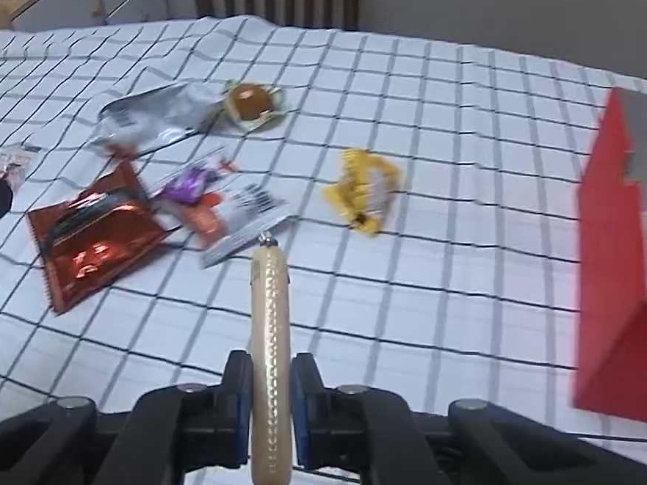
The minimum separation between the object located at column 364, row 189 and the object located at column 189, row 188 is 91 mm.
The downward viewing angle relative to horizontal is 47 deg.
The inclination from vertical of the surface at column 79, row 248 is 43 deg.
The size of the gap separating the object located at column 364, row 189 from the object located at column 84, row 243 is 130 mm.
